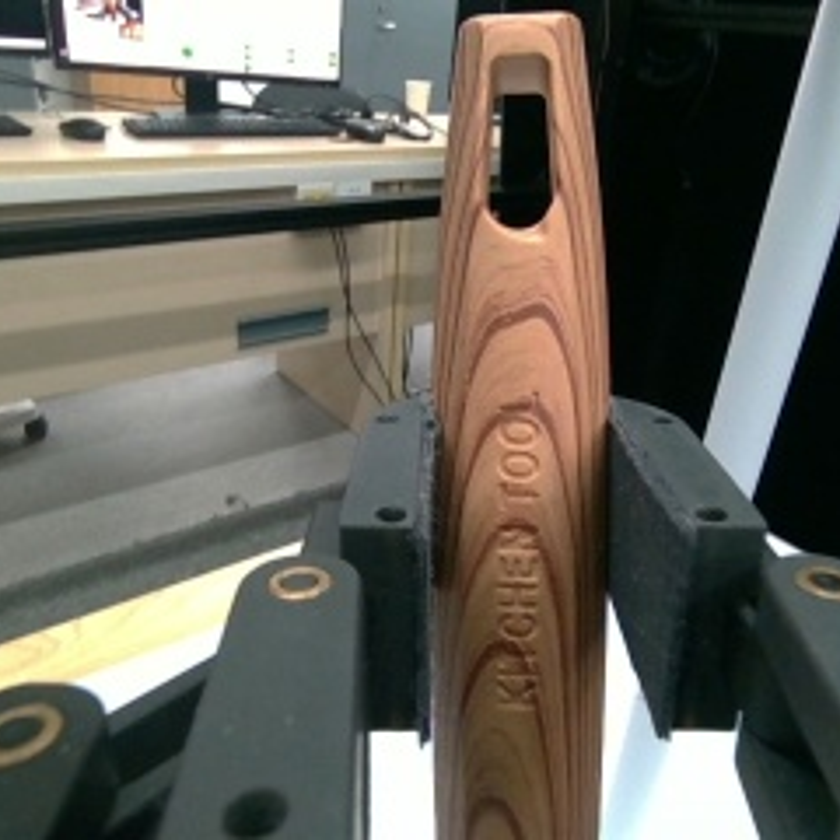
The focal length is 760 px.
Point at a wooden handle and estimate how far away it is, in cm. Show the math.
Pixel: (523, 295)
Edges: (442, 427), (603, 427)
Size in pixels = 603 - 442 = 161 px
Real size ≈ 2.1 cm
Distance from the camera = focal length · real size / size in pixels = 760 · 2.1 / 161 = 9.9 cm
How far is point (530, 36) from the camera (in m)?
0.095
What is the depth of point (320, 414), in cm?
201.0
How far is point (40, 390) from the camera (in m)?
1.337
